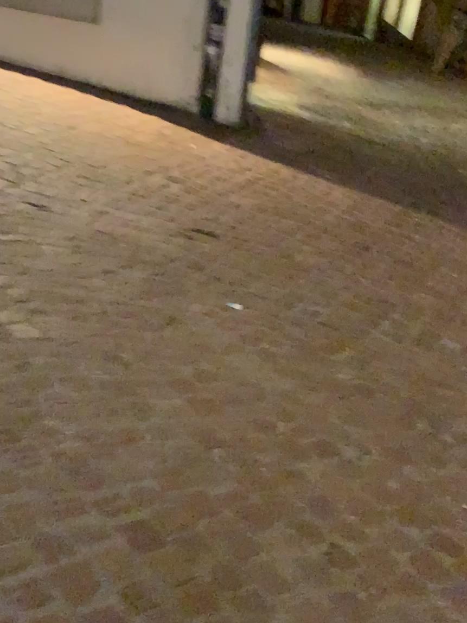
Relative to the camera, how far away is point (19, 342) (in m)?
2.63

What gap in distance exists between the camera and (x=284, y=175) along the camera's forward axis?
4712 millimetres

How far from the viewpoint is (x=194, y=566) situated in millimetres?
1912

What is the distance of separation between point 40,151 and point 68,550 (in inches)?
112

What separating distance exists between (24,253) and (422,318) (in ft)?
5.24

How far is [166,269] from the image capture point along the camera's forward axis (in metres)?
3.41

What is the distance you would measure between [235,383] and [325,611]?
3.16ft

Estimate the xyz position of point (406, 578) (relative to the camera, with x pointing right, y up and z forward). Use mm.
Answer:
(415, -640, 2049)

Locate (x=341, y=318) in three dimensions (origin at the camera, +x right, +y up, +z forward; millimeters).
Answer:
(420, -26, 3358)

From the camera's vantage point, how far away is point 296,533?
2106 millimetres

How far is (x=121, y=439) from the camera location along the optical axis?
2.29 meters

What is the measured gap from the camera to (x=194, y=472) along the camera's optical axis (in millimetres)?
2236

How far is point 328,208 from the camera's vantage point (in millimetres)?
4421

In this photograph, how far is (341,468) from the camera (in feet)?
7.93

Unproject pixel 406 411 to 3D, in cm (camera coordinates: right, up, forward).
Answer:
(57, -33, 281)
